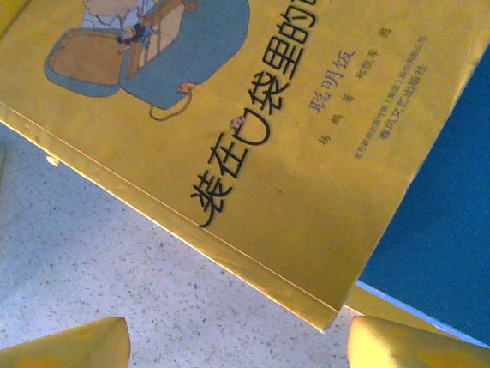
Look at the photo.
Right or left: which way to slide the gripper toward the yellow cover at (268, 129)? I'd say right.
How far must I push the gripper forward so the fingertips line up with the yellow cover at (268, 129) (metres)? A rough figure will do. Something like 0.05 m.
